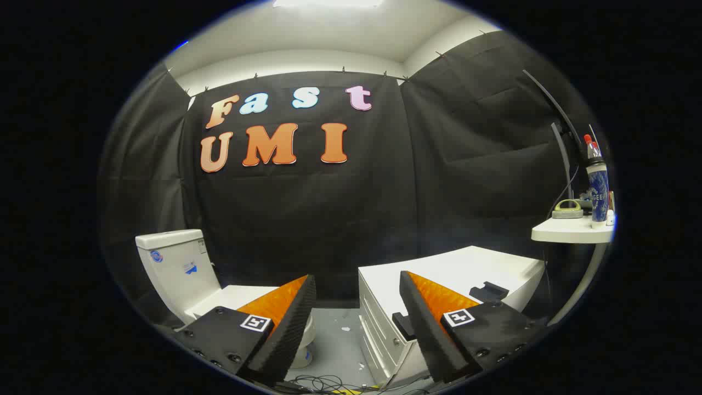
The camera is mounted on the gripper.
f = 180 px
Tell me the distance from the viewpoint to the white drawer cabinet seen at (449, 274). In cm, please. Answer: around 43.7 centimetres
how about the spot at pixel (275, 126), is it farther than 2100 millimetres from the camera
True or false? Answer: false
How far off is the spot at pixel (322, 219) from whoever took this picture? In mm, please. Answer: around 1171 millimetres
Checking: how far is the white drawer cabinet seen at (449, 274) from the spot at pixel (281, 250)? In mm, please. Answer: around 1063 millimetres
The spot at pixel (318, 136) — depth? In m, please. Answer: around 1.160 metres
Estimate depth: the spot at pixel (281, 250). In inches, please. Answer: around 44.5 inches
